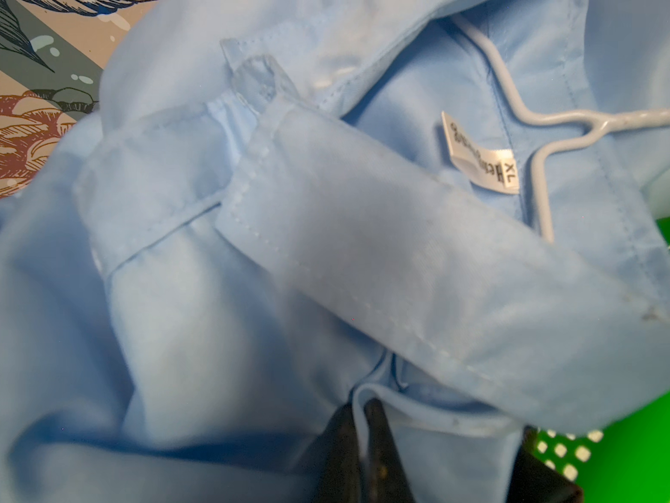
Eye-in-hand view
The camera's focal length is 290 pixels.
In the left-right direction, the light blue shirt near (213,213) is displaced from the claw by four centimetres left.
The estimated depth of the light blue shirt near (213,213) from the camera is nine centimetres.
